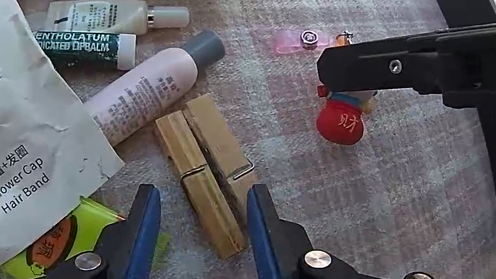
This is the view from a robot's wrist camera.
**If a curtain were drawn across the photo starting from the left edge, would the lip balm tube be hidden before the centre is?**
Yes

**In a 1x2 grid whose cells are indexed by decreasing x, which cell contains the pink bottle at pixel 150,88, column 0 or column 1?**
Column 1

